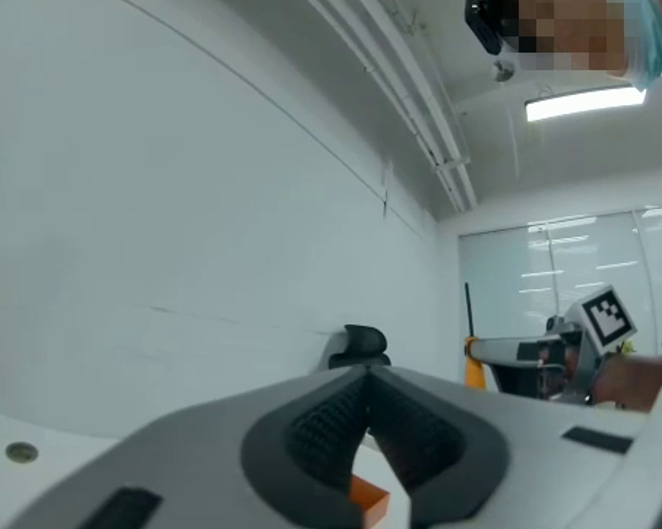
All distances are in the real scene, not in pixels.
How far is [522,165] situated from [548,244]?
1.16m

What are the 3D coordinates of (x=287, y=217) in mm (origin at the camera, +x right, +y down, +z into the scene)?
(-216, -229, 1066)

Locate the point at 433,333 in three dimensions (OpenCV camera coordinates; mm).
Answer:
(1111, 785, 2209)

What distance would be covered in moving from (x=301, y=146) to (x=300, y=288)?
2.576 ft

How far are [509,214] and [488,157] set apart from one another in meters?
0.99

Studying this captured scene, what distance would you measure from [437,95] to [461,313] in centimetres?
232.4

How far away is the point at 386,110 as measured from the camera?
6.834 ft

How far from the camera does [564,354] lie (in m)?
0.14

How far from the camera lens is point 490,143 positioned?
231.3cm

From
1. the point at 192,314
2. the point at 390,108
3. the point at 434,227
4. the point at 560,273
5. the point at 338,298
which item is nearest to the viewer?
the point at 192,314

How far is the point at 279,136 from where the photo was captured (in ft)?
3.49

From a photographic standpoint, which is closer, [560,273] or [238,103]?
[238,103]

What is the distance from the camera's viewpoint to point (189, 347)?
699 mm

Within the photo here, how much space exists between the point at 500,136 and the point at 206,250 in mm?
3433

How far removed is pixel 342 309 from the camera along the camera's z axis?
1267 millimetres

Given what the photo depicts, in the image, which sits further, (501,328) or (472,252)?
(472,252)

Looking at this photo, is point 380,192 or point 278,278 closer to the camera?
point 278,278

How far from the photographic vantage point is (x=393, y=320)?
164.9cm

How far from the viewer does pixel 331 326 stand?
118.7 centimetres

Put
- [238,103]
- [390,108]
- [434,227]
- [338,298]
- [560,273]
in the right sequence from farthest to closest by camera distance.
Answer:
[434,227], [390,108], [560,273], [338,298], [238,103]

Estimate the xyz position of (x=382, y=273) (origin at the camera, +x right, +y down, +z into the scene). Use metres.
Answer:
(0.379, 0.073, 1.608)

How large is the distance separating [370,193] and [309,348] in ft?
3.92

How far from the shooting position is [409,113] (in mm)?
1448
